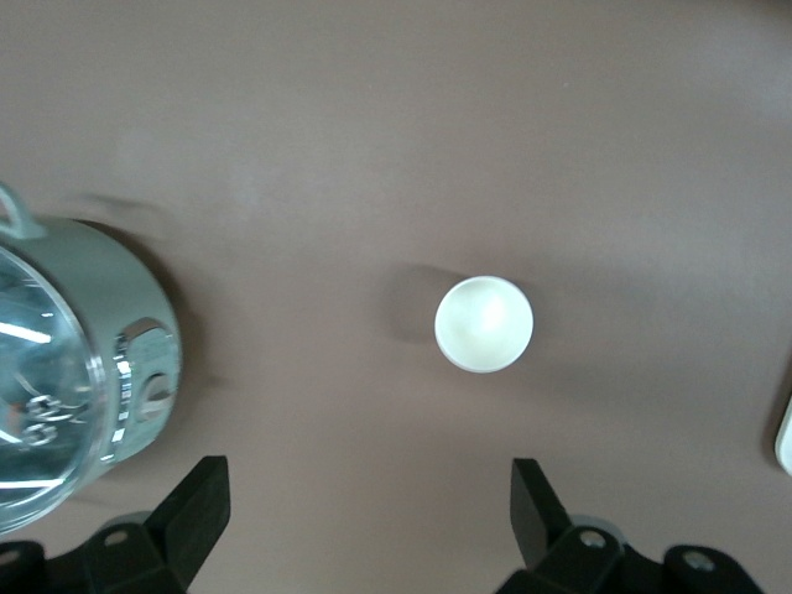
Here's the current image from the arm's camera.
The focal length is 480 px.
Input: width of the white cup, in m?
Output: 0.080
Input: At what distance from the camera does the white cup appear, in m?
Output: 0.409
